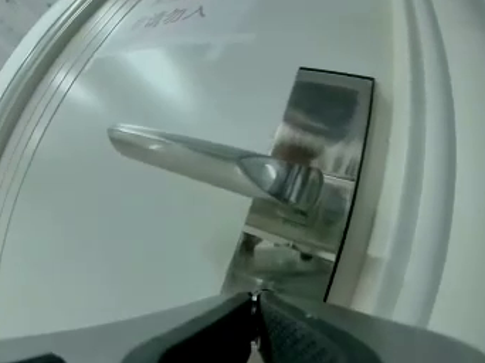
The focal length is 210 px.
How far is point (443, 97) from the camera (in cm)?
11.2
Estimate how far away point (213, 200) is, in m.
0.170
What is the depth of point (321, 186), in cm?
9.8
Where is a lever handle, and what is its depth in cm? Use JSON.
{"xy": [246, 172], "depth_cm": 10.0}
